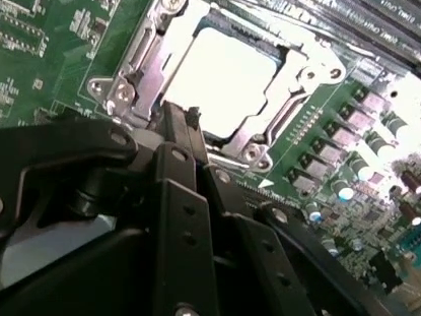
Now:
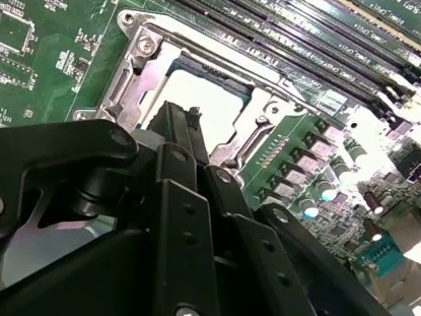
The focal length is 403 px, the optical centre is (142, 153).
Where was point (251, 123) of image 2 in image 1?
[283, 91]
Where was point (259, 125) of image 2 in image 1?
[292, 94]
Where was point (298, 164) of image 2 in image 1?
[333, 138]
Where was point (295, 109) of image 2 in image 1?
[332, 75]
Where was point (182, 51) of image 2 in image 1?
[211, 7]
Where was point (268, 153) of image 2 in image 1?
[299, 128]
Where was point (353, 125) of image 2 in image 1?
[393, 94]
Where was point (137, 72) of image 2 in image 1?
[160, 33]
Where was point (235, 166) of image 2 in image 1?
[265, 141]
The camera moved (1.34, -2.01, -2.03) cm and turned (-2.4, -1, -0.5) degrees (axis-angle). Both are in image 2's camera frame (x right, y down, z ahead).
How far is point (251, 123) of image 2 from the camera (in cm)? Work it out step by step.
In image 1: (283, 91)
Lens distortion: small
With the camera's turn undone = (283, 91) rotated by (2.4, 1, 0.5) degrees = (293, 74)
Shift in y = 74 − 123 = -49 px
Pixels from centre = 74 − 153 = -79 px
Depth = (focal length × move down − pixels from centre × move ahead) / shift = (403 × (-2.01) − (-79) × (-2.03)) / (-49) = (-810.03 − 160.37) / (-49) = -970.4 / (-49) = 19.8 cm
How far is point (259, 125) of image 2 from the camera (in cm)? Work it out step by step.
In image 1: (292, 94)
Lens distortion: small
With the camera's turn undone = (292, 94) rotated by (2.4, 1, 0.5) degrees = (302, 78)
Shift in y = 78 − 125 = -47 px
Pixels from centre = 78 − 153 = -75 px
Depth = (focal length × move down − pixels from centre × move ahead) / shift = (403 × (-2.01) − (-75) × (-2.03)) / (-47) = (-810.03 − 152.25) / (-47) = -962.28 / (-47) = 20.5 cm
